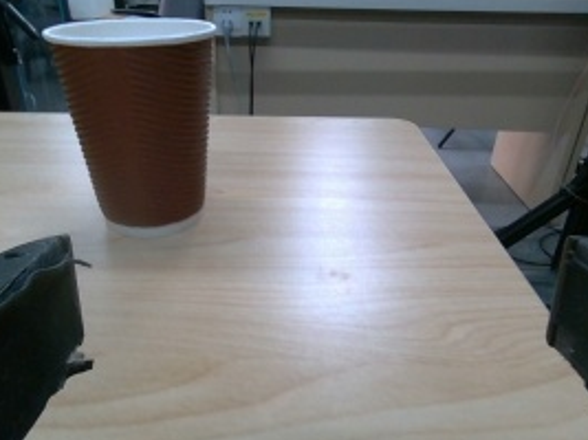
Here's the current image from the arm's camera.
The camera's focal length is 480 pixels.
The camera is separated from the surface at x=406, y=64 by 59 inches.
The camera is separated from the surface at x=443, y=372 by 7 inches.
The camera is separated from the surface at x=296, y=243 by 11 inches.
The camera is separated from the surface at x=29, y=221 by 11 inches.
The camera is separated from the surface at x=192, y=95 by 10 inches.
